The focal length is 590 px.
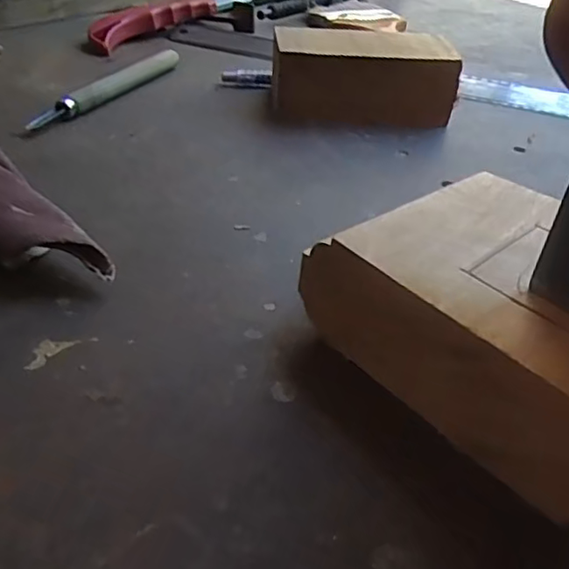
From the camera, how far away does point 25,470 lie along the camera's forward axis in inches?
5.69

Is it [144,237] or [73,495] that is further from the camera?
[144,237]

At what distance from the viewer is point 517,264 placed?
0.537ft

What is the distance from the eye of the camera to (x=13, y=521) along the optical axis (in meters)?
0.134

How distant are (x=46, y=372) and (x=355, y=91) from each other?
0.228 meters

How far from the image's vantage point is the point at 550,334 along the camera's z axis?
141mm

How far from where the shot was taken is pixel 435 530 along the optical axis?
5.47 inches

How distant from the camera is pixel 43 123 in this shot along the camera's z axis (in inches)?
12.03

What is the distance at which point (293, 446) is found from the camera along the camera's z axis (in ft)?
0.512

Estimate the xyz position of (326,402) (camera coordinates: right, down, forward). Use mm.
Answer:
(12, 33, 168)

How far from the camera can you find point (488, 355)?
139mm

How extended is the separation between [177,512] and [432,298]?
8.1 cm

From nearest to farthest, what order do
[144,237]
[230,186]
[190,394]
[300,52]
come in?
1. [190,394]
2. [144,237]
3. [230,186]
4. [300,52]

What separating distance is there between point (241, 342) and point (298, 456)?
0.148ft

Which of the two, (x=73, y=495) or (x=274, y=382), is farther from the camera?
(x=274, y=382)

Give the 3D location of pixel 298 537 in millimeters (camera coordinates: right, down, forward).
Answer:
(3, 57, 135)

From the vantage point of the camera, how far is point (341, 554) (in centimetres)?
13.2

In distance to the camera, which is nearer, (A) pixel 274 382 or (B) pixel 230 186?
(A) pixel 274 382

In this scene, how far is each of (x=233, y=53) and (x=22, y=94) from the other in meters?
0.153

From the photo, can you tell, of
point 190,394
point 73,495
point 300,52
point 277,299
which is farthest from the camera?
point 300,52

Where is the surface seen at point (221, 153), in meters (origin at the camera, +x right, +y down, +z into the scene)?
(-0.031, -0.065, 0.293)

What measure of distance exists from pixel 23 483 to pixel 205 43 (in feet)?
1.248

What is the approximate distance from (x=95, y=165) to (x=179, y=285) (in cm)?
11.1
